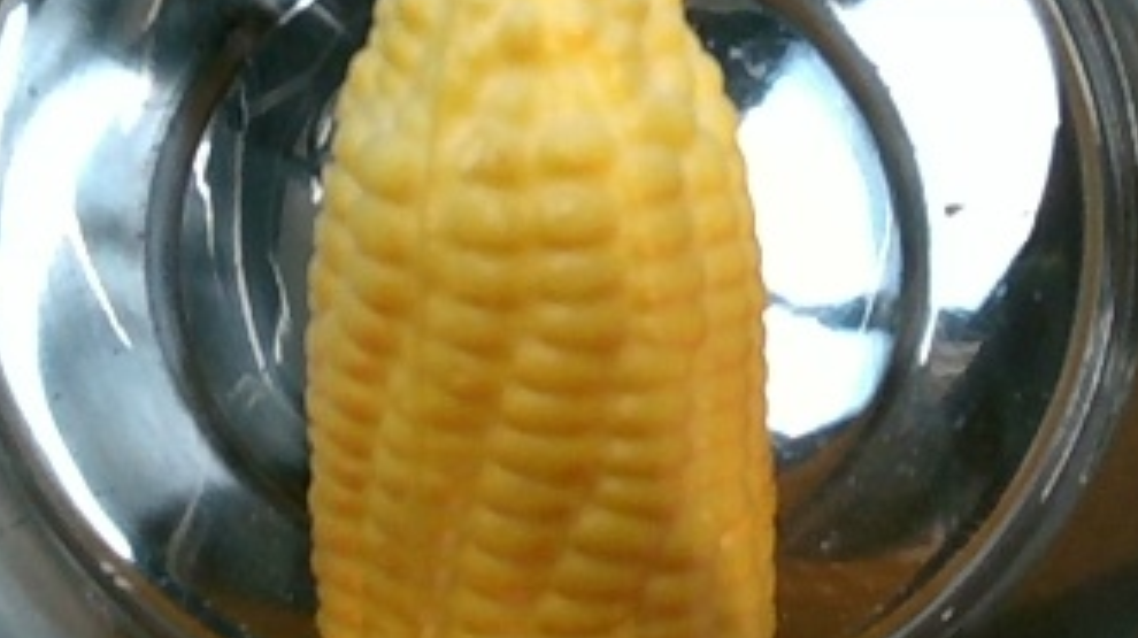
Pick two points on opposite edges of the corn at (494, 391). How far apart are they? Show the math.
True size ≈ 4.1 cm
Opposite edges: (308, 391), (763, 391)
Size in the image = 763 - 308 = 455 px
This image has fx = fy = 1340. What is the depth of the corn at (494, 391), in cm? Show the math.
Distance from the camera = focal length * true size / size in the image = 1340 * 4.1 / 455 = 12.1 cm
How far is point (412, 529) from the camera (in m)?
0.118
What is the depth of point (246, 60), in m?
0.224
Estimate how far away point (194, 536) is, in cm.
24.4
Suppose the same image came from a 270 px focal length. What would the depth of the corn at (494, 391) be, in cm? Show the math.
Distance from the camera = focal length * true size / size in the image = 270 * 4.1 / 455 = 2.4 cm
